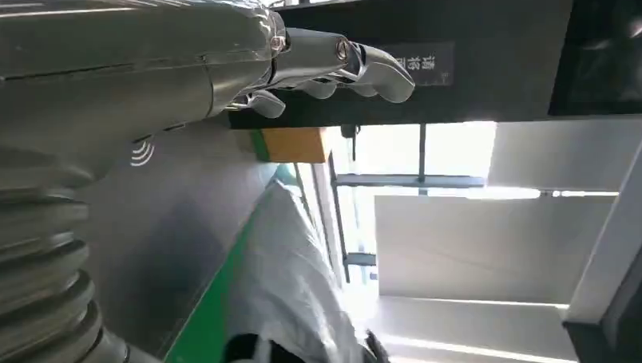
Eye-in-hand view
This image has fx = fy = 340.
Going straight from the spot at column 501, row 172 to the cardboard box at column 291, row 144 covers 2.95 m.
The Euclidean distance from the spot at column 232, row 216 to the spot at column 191, row 189 measures 0.12 m.
The spot at column 508, row 182 and the spot at column 618, row 220 sit about 1.03 m from each other.
The spot at column 618, row 220 lies at roughly 3.01 m from the camera.
The vector from the spot at column 558, row 246 to the spot at column 572, row 165 has a length of 0.94 m.
